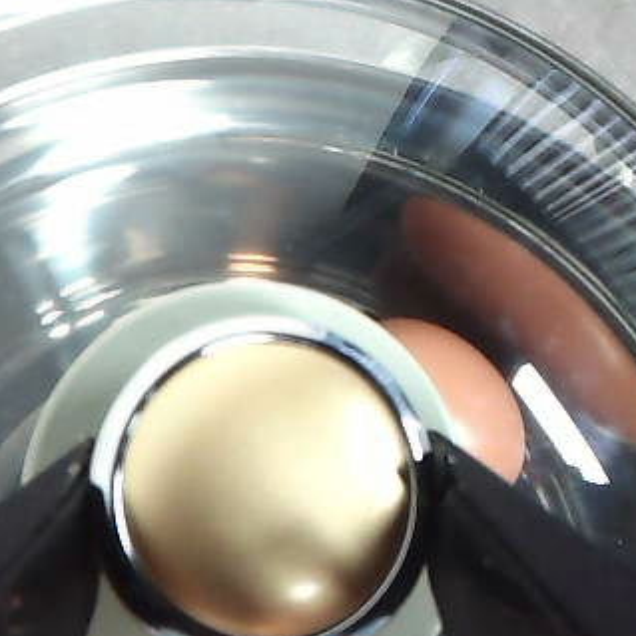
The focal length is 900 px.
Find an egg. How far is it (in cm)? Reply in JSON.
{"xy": [479, 401], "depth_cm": 21.3}
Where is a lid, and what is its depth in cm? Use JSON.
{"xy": [102, 138], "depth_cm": 20.8}
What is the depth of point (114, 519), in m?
0.111
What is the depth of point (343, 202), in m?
0.221
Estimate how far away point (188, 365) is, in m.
0.117
